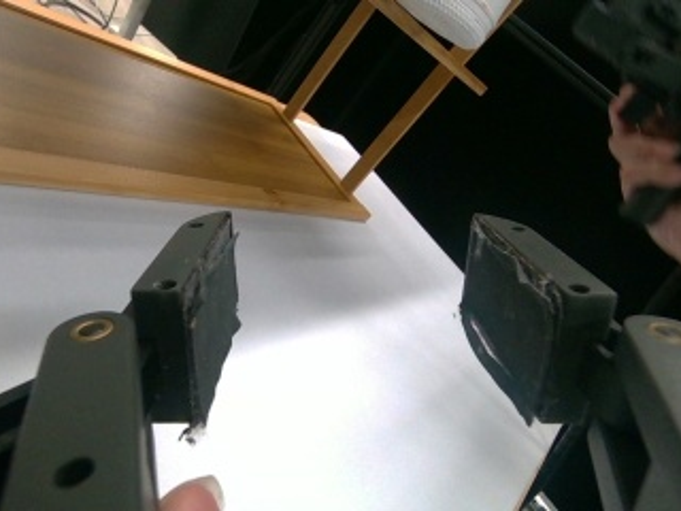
### Compute the depth of point (252, 388) in camera coordinates.
From the viewpoint of this photo, point (252, 388) is 25.1 centimetres away.

### Estimate the real-world distance between point (252, 388) and point (347, 345).
Measured in 3D, the distance from point (252, 388) to point (347, 345) is 10.4 centimetres.

### What's the camera's distance to point (554, 435)?
The distance from the camera to point (554, 435) comes out to 46.8 centimetres.

### I need to know: is point (577, 99) nearer the camera than point (292, 105) is? Return a boolean.
False

### Taking point (482, 133) as the reference, how far behind it is point (181, 24) in depth?
The difference in camera distance, point (181, 24) minus point (482, 133), is 72.8 centimetres.

### What is the true 3D distance from point (577, 99) to point (292, 105)?
Measured in 3D, the distance from point (577, 99) to point (292, 105) is 91.8 centimetres.

### How much distance separates the camera from point (347, 345)?
Point (347, 345) has a depth from the camera of 33.9 centimetres.

